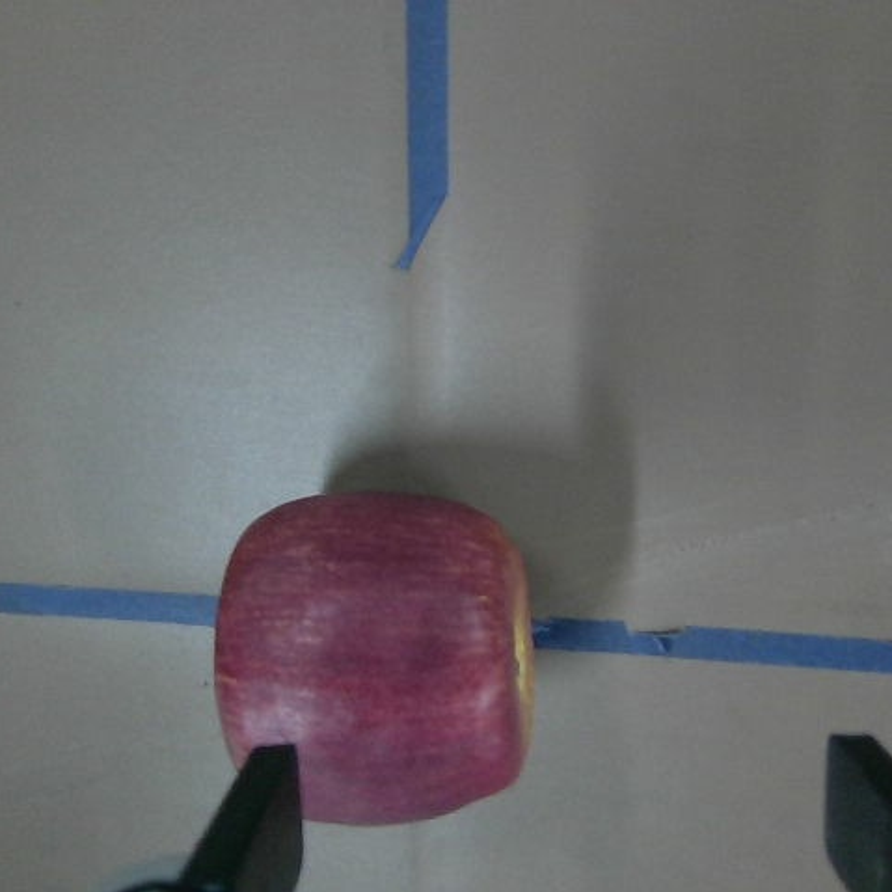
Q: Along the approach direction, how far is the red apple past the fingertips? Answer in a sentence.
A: The red apple is 1.6 centimetres ahead.
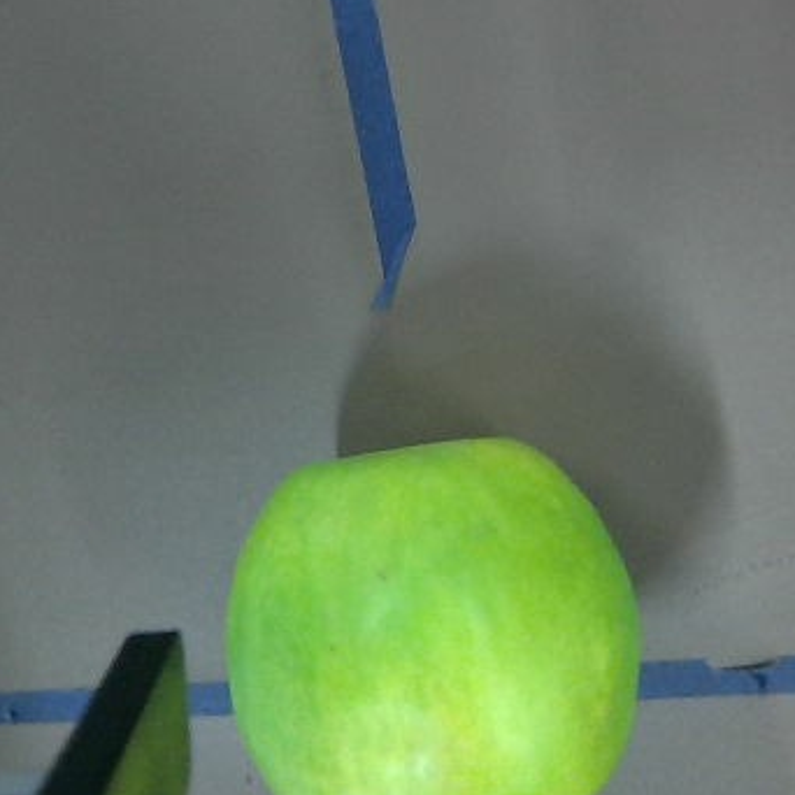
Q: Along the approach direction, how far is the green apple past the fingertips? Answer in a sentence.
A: The green apple is 3.4 centimetres ahead.
